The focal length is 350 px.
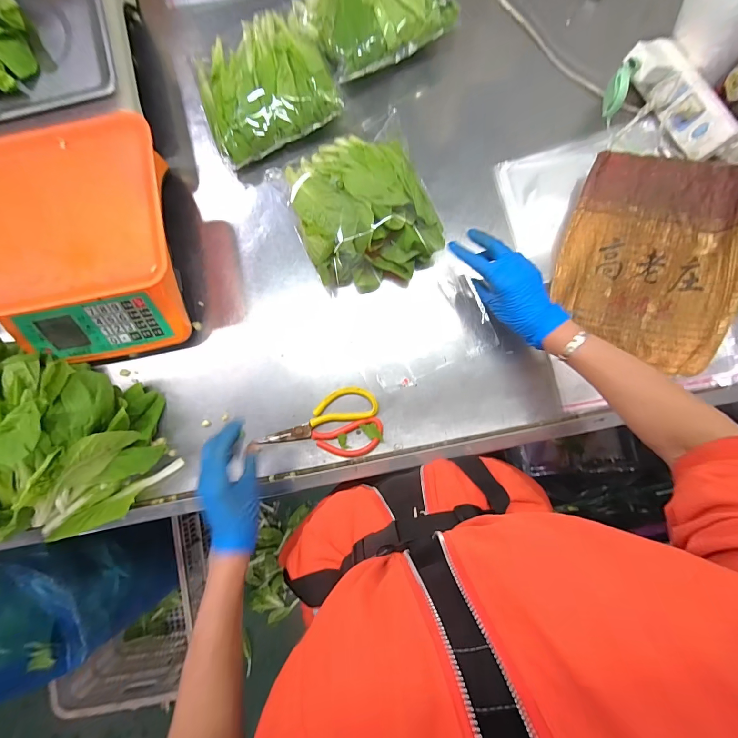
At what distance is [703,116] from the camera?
49.0 cm

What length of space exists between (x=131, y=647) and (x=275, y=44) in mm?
1814

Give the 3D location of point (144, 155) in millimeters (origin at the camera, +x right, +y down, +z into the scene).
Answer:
(-286, -272, 446)

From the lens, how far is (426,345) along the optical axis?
534 mm

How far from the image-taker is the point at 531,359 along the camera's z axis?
51.8 centimetres

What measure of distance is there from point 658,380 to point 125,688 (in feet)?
5.245

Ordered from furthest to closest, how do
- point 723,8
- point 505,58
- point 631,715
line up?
point 505,58, point 723,8, point 631,715

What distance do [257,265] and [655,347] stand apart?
23.73 inches

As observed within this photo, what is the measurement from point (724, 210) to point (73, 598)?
1413mm

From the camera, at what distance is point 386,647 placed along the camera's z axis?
19.5 cm

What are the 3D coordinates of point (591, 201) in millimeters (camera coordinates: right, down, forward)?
(321, -242, 502)

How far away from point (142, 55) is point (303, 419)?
68.3 centimetres

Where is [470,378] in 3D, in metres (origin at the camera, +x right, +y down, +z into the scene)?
(0.151, 0.013, 0.515)

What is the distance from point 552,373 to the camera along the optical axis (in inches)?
20.05

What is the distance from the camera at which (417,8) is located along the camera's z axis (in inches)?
19.54

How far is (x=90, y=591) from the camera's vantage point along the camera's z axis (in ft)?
2.694

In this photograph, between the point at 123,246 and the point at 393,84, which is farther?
the point at 393,84

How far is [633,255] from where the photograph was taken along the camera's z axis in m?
0.490

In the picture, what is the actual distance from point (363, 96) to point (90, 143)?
0.407 metres

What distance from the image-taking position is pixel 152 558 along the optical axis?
98.4cm

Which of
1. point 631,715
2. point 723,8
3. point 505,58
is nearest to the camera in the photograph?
point 631,715

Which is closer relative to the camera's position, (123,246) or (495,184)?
(123,246)
